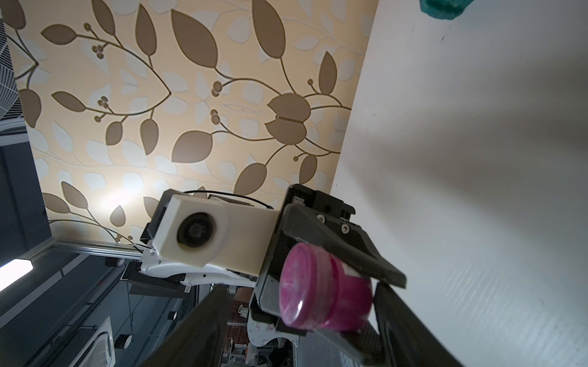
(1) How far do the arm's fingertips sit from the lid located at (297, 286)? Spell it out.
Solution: Five millimetres
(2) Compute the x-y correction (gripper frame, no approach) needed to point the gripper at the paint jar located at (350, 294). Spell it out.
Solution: Right: twenty-three millimetres and up: five millimetres
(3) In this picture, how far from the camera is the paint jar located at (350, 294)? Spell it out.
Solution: Ninety-two millimetres
